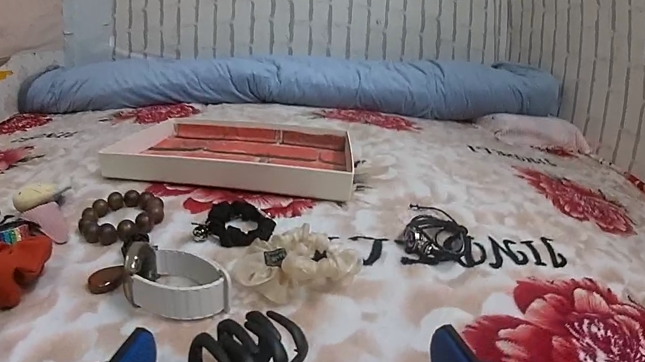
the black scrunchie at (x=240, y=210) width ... 2.8 in
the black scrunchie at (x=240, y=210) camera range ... 12.5 in
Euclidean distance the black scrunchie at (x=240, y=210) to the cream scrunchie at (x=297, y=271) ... 5.2 in
